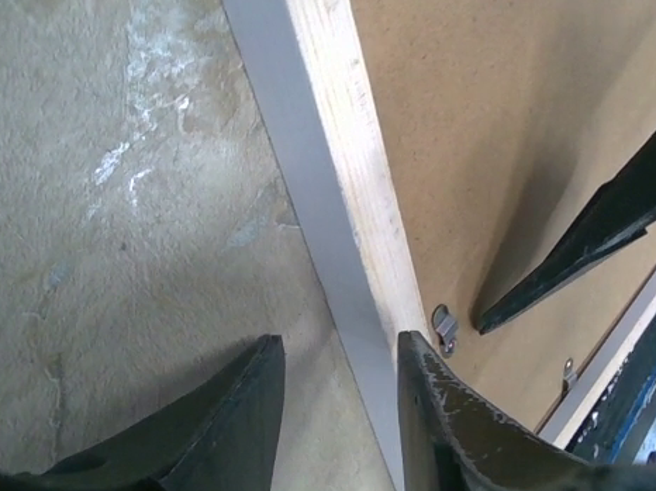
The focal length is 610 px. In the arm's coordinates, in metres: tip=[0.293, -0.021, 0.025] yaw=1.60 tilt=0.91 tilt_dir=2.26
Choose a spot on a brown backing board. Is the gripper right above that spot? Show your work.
Brown backing board: pixel (549, 13)
Where the gripper would land: (299, 325)
Error right in the image ≈ 0.112 m
Error up in the image ≈ 0.081 m
Image right, in the arm's axes = (cos(yaw), sin(yaw)) = (cos(1.60), sin(1.60)) = (-0.029, 1.000)
Image up, in the arm's axes = (-sin(yaw), cos(yaw)) = (-1.000, -0.029)
Move = error right · image right + error up · image up = 0.112 · (-0.029, 1.000) + 0.081 · (-1.000, -0.029) = (-0.084, 0.110) m
New position = tip + move = (0.293, -0.021) + (-0.084, 0.110) = (0.209, 0.089) m
Length of the move = √((-0.084)² + 0.110²) = 0.138 m
Lined up (within 0.02 m)? 0.138 ≥ 0.02, so no
